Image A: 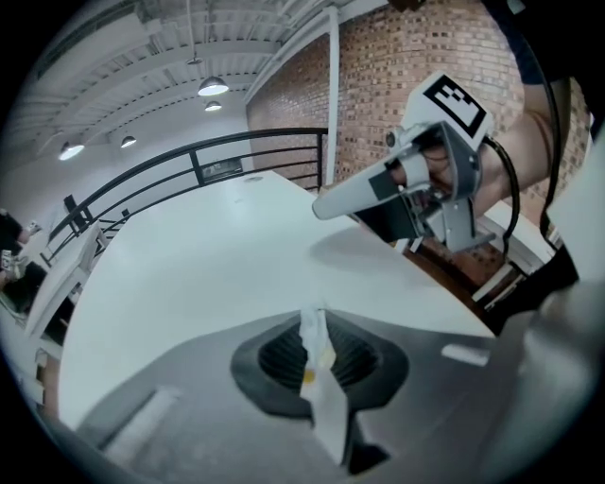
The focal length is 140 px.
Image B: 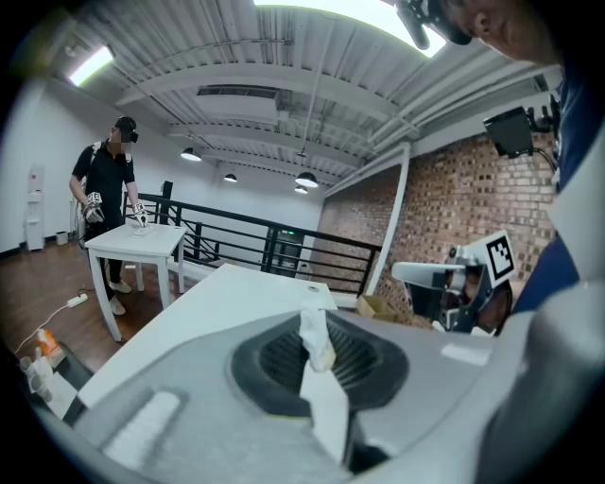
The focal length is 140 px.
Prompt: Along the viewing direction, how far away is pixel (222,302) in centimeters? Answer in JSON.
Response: {"result_cm": 42.8}

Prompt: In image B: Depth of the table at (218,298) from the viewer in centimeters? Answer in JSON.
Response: {"result_cm": 44.0}

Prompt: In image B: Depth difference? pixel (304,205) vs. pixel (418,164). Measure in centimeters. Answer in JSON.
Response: {"result_cm": 464.2}

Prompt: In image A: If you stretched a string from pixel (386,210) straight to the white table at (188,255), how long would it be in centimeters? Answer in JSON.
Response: {"result_cm": 27.7}

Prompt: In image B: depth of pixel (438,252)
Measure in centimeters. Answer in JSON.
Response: {"result_cm": 112.1}

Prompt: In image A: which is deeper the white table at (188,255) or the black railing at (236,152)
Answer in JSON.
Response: {"result": "black railing"}

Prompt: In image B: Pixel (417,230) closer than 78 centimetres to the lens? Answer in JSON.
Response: {"result": false}

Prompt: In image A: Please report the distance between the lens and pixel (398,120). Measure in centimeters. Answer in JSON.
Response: {"result_cm": 86.5}

